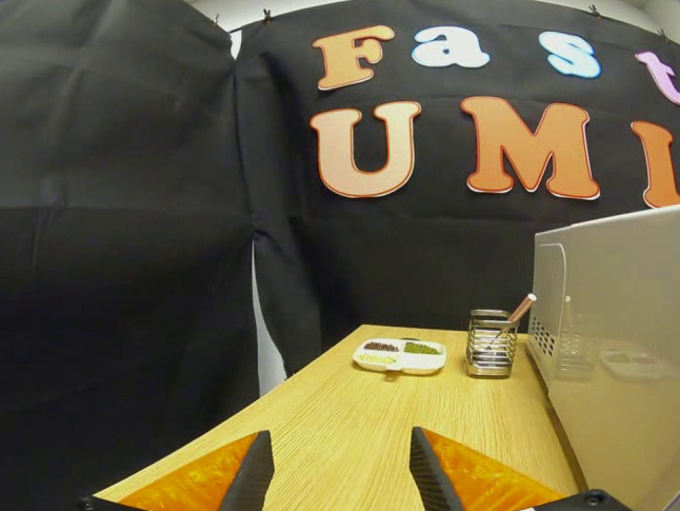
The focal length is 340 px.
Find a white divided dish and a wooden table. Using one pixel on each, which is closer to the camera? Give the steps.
White divided dish: at (400, 355), depth ≈ 57.5 cm
Wooden table: at (356, 456), depth ≈ 28.1 cm
Comparison: 28.1 < 57.5
Closer to the camera: wooden table
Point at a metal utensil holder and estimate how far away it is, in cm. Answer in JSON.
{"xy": [491, 342], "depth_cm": 50.4}
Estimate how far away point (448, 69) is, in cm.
72.2
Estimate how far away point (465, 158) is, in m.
0.76
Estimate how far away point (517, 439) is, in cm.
28.8
